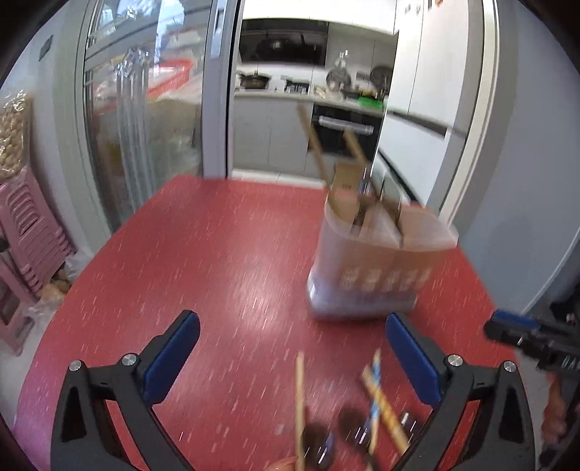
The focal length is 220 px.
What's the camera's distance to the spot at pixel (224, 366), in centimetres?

21

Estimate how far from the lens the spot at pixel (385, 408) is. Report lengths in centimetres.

18

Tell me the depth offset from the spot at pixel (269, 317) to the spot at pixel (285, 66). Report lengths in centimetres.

146

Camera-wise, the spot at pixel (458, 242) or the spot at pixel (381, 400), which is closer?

spot at pixel (381, 400)

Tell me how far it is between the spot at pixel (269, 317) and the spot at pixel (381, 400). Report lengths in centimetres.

17

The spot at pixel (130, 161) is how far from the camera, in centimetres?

58

